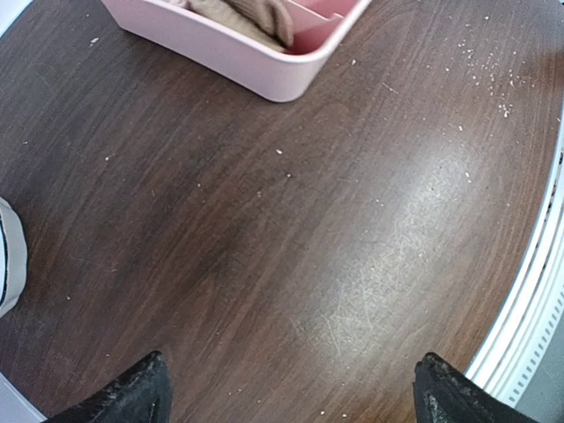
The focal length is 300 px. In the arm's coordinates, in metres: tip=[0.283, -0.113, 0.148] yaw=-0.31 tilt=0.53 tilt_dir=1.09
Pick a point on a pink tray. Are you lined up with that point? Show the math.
Pink tray: at (278, 77)
Spot straight below the gripper: (275, 302)
Gap right in the picture ≈ -0.002 m
Gap up in the picture ≈ 0.163 m
Picture right, in the arm's axes = (cos(yaw), sin(yaw)) = (cos(-0.31), sin(-0.31)) = (0.952, -0.305)
Picture up, in the arm's axes = (-sin(yaw), cos(yaw)) = (0.305, 0.952)
Move = gap right × picture right + gap up × picture up = -0.002 × (0.952, -0.305) + 0.163 × (0.305, 0.952) = (0.048, 0.156) m
New position = tip + move = (0.283, -0.113) + (0.048, 0.156) = (0.331, 0.043) m
Distance to move = √(0.048² + 0.156²) = 0.163 m
Lined up (within 0.02 m)? 0.163 ≥ 0.02, so no
